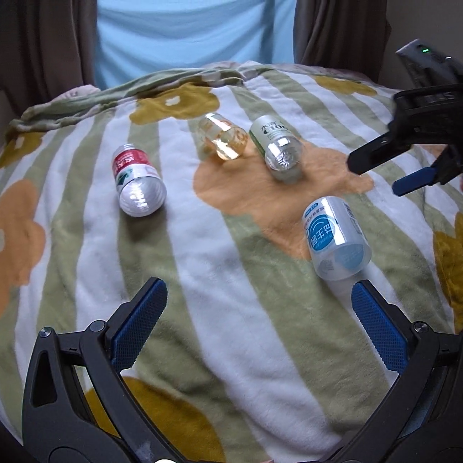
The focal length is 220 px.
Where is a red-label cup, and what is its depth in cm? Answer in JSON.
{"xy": [137, 183], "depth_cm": 25.0}
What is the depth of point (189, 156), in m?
0.367
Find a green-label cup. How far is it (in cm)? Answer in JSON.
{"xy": [278, 147], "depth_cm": 32.7}
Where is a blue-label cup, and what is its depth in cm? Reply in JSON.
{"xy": [335, 238], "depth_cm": 19.6}
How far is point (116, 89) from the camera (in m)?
0.505
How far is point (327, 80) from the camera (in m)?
0.630
